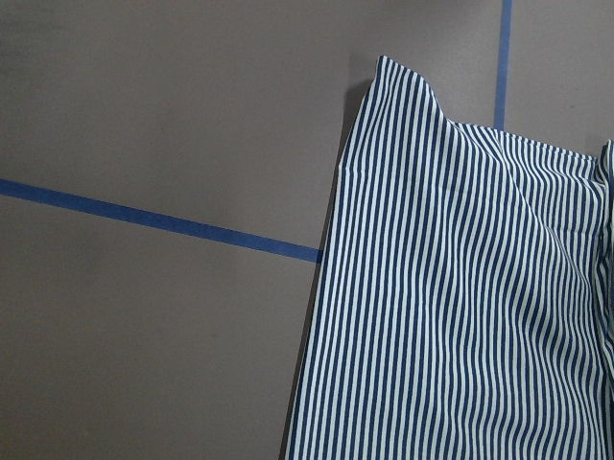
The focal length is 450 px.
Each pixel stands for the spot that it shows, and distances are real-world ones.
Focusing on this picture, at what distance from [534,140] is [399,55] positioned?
0.456 feet

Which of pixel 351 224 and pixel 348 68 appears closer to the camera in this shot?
pixel 351 224

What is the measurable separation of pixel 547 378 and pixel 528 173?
0.164m

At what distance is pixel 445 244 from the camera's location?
34.0 cm

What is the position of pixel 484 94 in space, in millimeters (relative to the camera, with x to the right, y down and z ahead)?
(152, -119, 383)

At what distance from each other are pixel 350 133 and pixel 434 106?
69mm

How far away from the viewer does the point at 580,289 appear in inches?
14.18

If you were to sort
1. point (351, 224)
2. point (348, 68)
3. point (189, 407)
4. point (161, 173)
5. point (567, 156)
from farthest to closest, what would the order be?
1. point (567, 156)
2. point (348, 68)
3. point (351, 224)
4. point (161, 173)
5. point (189, 407)

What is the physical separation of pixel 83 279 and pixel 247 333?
0.360 ft

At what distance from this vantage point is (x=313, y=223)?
32.5cm

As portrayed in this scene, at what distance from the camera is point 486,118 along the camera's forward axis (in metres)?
0.380

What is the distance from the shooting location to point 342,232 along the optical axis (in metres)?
0.327

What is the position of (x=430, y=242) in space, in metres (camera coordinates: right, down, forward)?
(0.093, 0.008, 0.339)

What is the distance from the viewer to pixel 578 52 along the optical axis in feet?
1.372

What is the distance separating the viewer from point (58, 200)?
0.950 feet

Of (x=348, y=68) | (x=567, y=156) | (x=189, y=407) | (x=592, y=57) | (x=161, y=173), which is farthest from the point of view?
(x=592, y=57)

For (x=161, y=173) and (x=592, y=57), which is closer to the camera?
(x=161, y=173)

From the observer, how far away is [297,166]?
331mm

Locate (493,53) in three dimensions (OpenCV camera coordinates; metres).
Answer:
(0.165, -0.159, 0.395)

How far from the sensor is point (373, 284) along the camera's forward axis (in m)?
0.325

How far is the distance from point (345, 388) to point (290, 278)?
85mm

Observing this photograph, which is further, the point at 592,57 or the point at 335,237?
the point at 592,57

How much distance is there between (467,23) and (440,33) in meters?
0.031
